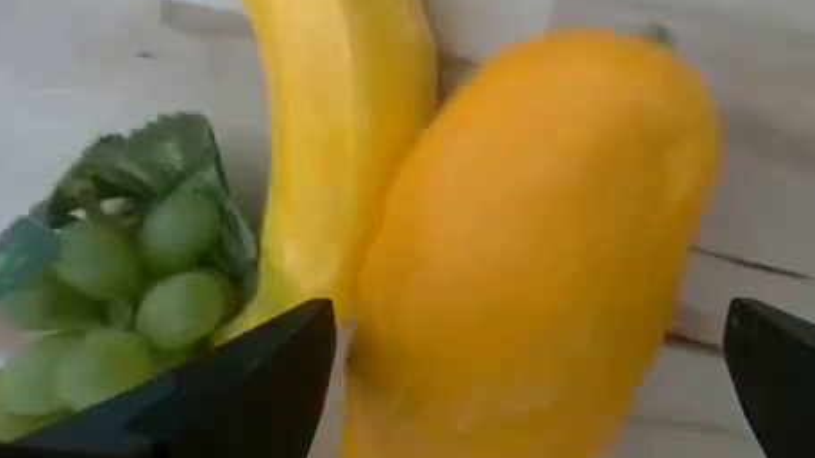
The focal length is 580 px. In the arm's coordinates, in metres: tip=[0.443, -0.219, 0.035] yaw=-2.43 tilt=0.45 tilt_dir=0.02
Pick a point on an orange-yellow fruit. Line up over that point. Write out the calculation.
Orange-yellow fruit: pixel (524, 258)
Where the gripper would land: (531, 323)
Offset right in the image ≈ 0.002 m
Offset up in the image ≈ 0.013 m
Image right, in the arm's axes = (cos(yaw), sin(yaw)) = (cos(-2.43), sin(-2.43)) = (-0.757, -0.653)
Image up, in the arm's axes = (-sin(yaw), cos(yaw)) = (0.653, -0.757)
Move = offset right × image right + offset up × image up = 0.002 × (-0.757, -0.653) + 0.013 × (0.653, -0.757) = (0.007, -0.011) m
Goal = tip + move = (0.443, -0.219) + (0.007, -0.011) = (0.450, -0.230) m
Distance to move = √(0.007² + (-0.011)²) = 0.013 m
Lined up before moving (within 0.02 m)? 0.013 < 0.02, so yes
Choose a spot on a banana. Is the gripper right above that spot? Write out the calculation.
Banana: pixel (329, 97)
Where the gripper would land: (531, 323)
Offset right in the image ≈ -0.047 m
Offset up in the image ≈ 0.044 m
Image right, in the arm's axes = (cos(yaw), sin(yaw)) = (cos(-2.43), sin(-2.43)) = (-0.757, -0.653)
Image up, in the arm's axes = (-sin(yaw), cos(yaw)) = (0.653, -0.757)
Move = offset right × image right + offset up × image up = -0.047 × (-0.757, -0.653) + 0.044 × (0.653, -0.757) = (0.064, -0.003) m
Goal = tip + move = (0.443, -0.219) + (0.064, -0.003) = (0.507, -0.222) m
Distance to move = √(0.064² + (-0.003)²) = 0.064 m
Lined up (within 0.02 m)? 0.064 ≥ 0.02, so no
